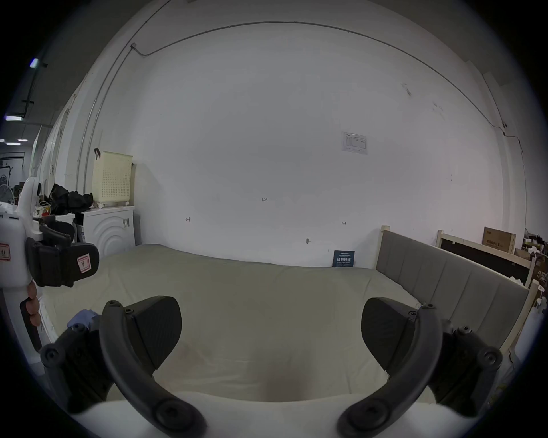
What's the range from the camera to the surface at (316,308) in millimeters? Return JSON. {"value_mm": 636}
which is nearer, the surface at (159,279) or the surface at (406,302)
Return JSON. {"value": "surface at (406,302)"}
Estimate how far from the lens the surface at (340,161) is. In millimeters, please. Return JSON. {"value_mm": 1112}
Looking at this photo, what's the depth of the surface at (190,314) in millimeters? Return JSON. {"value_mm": 509}
